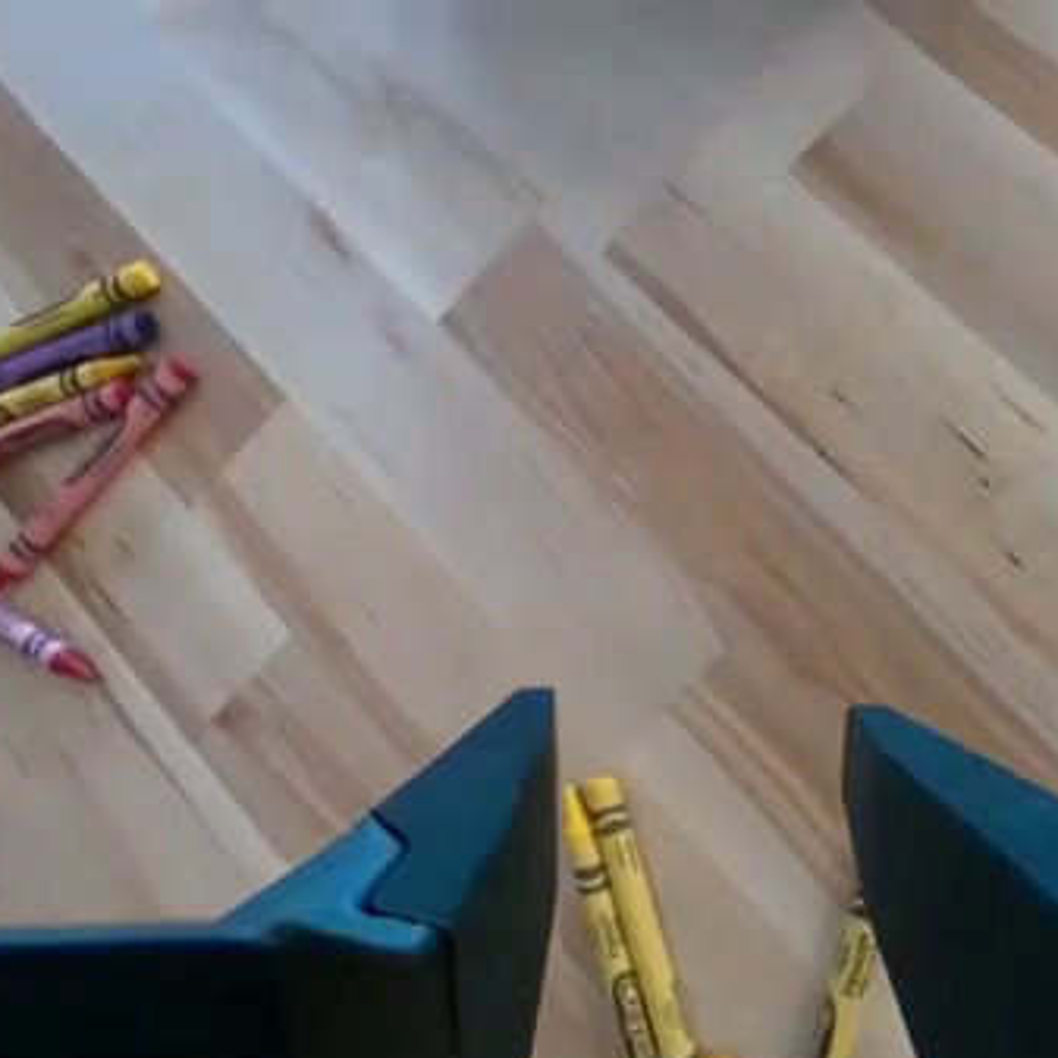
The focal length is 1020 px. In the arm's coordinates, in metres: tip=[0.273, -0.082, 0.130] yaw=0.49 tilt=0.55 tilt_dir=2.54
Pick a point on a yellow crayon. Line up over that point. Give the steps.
Yellow crayon: at (120, 287)
Spot straight below the gripper: (837, 713)
Gap right in the image ≈ -0.203 m
Gap up in the image ≈ 0.123 m
Image right, in the arm's axes = (cos(yaw), sin(yaw)) = (cos(0.49), sin(0.49)) = (0.882, 0.471)
Image up, in the arm's axes = (-sin(yaw), cos(yaw)) = (-0.471, 0.882)
Move = gap right × image right + gap up × image up = -0.203 × (0.882, 0.471) + 0.123 × (-0.471, 0.882) = (-0.237, 0.013) m
Goal = tip + move = (0.273, -0.082) + (-0.237, 0.013) = (0.036, -0.069) m
Distance to move = √((-0.237)² + 0.013²) = 0.237 m
Already lined up (within 0.02 m)? 0.237 ≥ 0.02, so no
